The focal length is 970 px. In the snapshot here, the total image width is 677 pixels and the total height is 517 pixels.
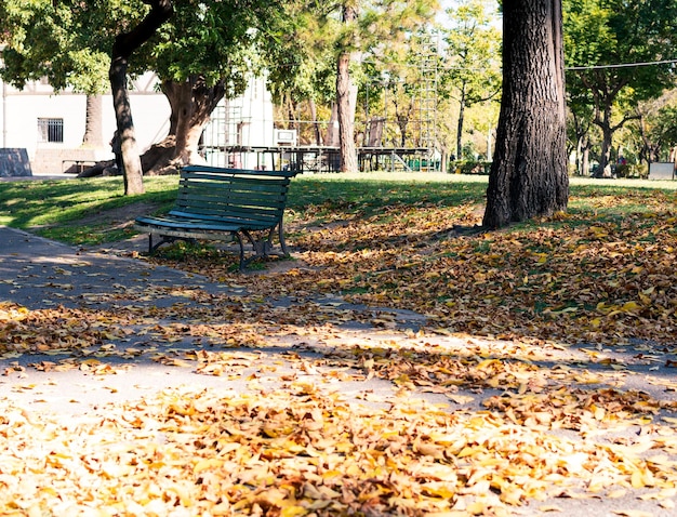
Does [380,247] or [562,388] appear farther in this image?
[380,247]

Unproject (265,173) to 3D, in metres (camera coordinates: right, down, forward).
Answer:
(-0.91, -1.06, 12.10)

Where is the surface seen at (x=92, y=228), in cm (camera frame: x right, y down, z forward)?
(-400, -48, 1580)

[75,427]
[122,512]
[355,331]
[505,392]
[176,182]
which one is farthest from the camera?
[176,182]

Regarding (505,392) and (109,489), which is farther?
(505,392)

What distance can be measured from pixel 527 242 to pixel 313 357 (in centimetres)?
465

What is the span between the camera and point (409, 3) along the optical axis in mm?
25828

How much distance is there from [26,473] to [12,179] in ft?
97.3

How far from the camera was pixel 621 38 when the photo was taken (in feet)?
145

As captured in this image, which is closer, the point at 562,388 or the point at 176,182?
the point at 562,388

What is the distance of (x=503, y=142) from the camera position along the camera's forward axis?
11.5m

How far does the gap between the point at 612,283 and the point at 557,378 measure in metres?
2.92

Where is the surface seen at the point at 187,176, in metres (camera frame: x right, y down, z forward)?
(-2.03, -1.10, 13.09)

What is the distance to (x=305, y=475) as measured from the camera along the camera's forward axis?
391 cm

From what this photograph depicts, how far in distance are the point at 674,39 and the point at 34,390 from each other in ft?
142

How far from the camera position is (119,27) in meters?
22.2

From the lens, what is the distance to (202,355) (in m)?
6.32

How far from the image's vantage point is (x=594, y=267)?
360 inches

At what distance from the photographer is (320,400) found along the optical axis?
5.16 m

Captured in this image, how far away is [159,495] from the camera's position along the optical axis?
373 cm

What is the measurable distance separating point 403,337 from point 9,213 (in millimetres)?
14570

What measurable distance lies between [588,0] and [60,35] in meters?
30.1

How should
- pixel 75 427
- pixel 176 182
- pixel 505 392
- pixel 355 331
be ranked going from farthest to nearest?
pixel 176 182, pixel 355 331, pixel 505 392, pixel 75 427
